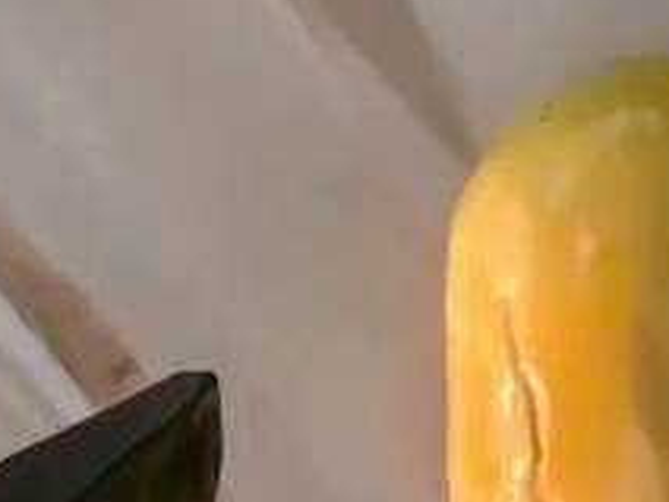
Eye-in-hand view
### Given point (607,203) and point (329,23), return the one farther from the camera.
point (329,23)

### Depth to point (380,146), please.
around 215 millimeters

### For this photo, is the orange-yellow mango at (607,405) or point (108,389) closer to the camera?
the orange-yellow mango at (607,405)

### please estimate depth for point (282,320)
around 228 millimeters

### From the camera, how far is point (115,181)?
around 231 millimeters

